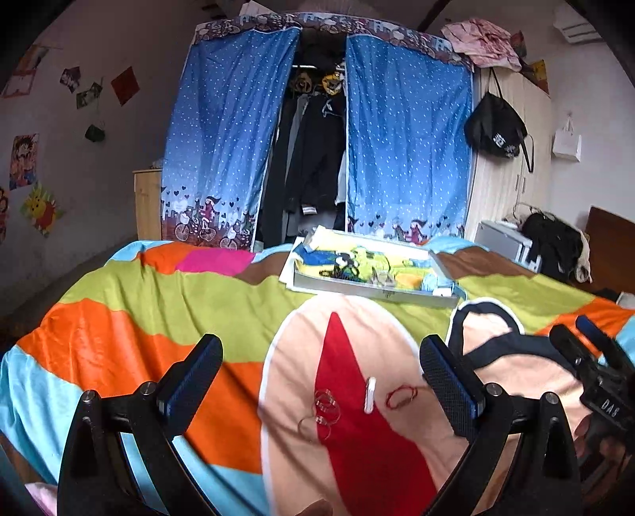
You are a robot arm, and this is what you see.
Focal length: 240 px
how far between point (516,199) and point (444,107)
[A] 70.6 centimetres
[B] 38.9 centimetres
[A] 70.6 centimetres
how far between point (316,342) and the blanket at (159,318)
[A] 29.9 centimetres
[B] 63.9 centimetres
[A] 29.9 centimetres
how far between point (260,89) and point (373,266)
[A] 530.8 centimetres
[B] 302.9 centimetres
[C] 98.6 centimetres
[D] 172.9 centimetres
[C] 98.6 centimetres
how far between point (170,266) and point (440,241)
[A] 185.3 centimetres
[B] 86.2 centimetres
[B] 86.2 centimetres
how far away is the blanket at (159,318) from the camera in this shot
[A] 16.8 centimetres
[B] 25.3 centimetres
[C] 57.5 centimetres
[D] 38.2 centimetres
[D] 38.2 centimetres
Judge whether point (260,89) lies more than 46 centimetres away from the camera.
[A] Yes
[B] No
[A] Yes
Depth to point (373,266), please.
[A] 58.7 centimetres
[B] 96.5 centimetres
[A] 58.7 centimetres
